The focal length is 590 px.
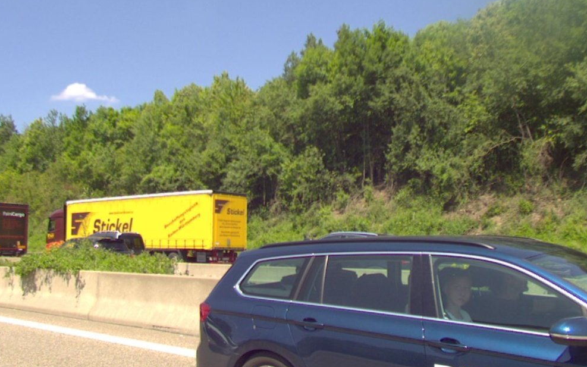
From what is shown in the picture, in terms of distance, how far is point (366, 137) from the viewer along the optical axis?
4322cm

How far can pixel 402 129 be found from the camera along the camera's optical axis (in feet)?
128

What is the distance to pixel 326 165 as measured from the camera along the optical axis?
146ft

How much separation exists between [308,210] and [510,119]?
590 inches

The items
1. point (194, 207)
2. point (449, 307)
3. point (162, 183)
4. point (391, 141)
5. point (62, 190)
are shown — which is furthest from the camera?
point (62, 190)

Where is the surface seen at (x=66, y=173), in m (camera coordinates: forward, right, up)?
(66.40, -25.87, 1.13)

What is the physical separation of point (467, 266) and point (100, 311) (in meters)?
7.90

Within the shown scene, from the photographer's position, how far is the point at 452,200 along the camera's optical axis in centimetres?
3761

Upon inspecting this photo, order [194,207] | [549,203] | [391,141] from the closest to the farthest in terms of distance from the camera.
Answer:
1. [194,207]
2. [549,203]
3. [391,141]

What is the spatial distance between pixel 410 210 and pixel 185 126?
25752 millimetres

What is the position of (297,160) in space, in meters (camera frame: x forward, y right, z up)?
(44.08, 0.24, 1.60)

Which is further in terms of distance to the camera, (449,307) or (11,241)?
(11,241)

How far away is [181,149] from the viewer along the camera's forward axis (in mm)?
52543

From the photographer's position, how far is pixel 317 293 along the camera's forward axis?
516cm

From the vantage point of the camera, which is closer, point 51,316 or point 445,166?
point 51,316

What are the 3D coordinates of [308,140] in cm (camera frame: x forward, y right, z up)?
(4358, 102, 301)

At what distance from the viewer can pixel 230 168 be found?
154 feet

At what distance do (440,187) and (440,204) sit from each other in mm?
1211

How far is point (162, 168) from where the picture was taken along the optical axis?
52510 mm

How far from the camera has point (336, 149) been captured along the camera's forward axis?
44.9 metres

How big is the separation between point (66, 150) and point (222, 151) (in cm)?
3721

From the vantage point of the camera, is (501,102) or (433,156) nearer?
(501,102)

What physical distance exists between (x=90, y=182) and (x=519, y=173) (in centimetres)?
4512
